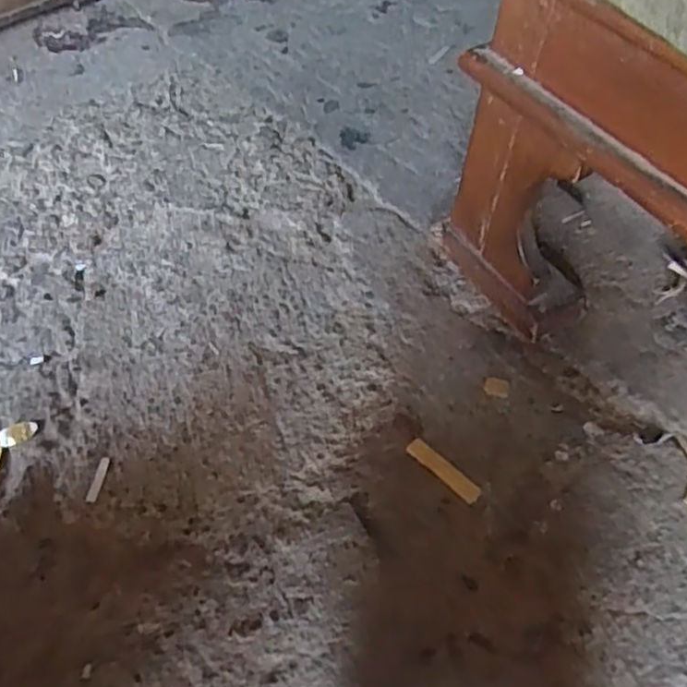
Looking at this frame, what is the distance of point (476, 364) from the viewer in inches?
24.13

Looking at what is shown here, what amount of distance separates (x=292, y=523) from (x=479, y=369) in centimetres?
20.4

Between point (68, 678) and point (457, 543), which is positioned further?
point (457, 543)

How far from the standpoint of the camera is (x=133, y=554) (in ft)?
1.666

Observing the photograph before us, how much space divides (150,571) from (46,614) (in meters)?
0.072

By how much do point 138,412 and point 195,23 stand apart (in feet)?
1.878

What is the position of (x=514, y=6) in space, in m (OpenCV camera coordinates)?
(0.120, -0.237, 0.476)

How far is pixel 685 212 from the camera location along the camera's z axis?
0.431 metres

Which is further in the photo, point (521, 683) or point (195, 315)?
point (195, 315)

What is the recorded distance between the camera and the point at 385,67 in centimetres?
84.6

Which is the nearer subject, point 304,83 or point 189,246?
point 189,246

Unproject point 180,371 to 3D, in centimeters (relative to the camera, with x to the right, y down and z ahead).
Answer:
(-14.2, 2.3, 59.7)

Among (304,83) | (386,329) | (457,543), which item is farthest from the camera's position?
(304,83)

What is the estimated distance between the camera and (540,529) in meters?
0.536

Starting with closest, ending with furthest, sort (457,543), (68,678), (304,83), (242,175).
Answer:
(68,678) → (457,543) → (242,175) → (304,83)

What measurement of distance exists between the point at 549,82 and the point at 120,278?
0.414 metres

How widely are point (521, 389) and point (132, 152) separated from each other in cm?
47.6

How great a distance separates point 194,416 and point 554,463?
0.928 feet

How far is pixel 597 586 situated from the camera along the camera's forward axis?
0.515 metres

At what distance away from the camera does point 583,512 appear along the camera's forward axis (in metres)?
0.545

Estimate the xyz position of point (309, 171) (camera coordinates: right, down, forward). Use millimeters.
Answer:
(-37, -186, 731)

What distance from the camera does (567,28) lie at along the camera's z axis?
44.7cm

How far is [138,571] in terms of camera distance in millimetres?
500
